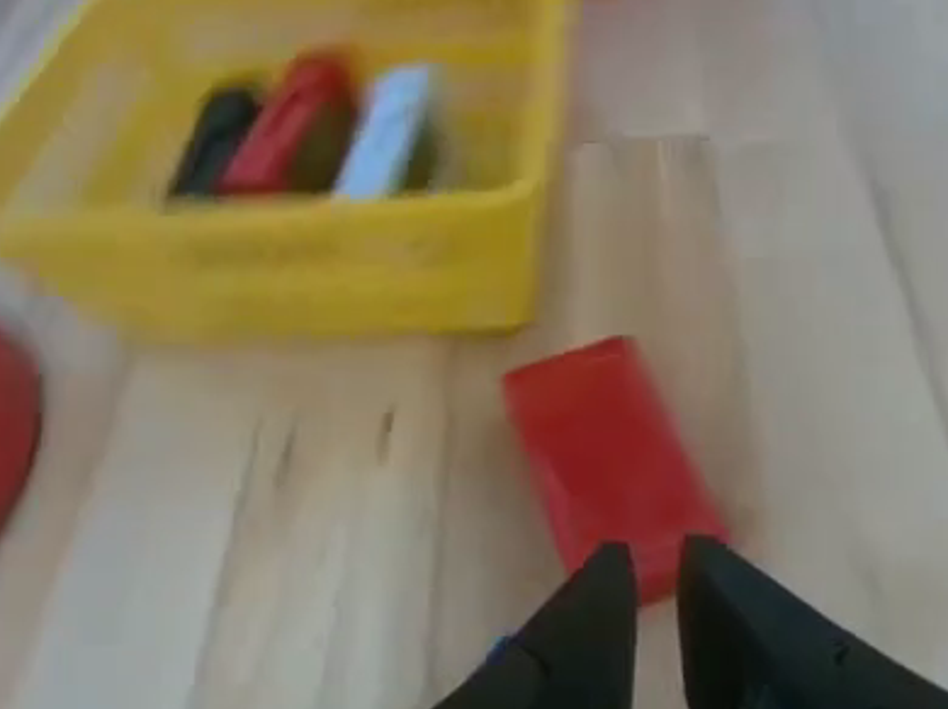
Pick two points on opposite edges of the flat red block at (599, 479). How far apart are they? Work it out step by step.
Physical size: about 3.3 cm
Edge pixels: (545, 503), (681, 445)
Apparent size = sqrt((681 - 545)^2 + (503 - 445)^2) = 148 px
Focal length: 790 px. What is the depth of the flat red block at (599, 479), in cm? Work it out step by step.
Distance from the camera = focal length * physical size / apparent size = 790 * 3.3 / 148 = 17.6 cm
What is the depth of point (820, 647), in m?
0.07
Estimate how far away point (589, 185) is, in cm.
24.8
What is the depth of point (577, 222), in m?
0.24
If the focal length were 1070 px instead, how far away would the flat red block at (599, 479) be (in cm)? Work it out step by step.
Distance from the camera = focal length * physical size / apparent size = 1070 * 3.3 / 148 = 23.9 cm
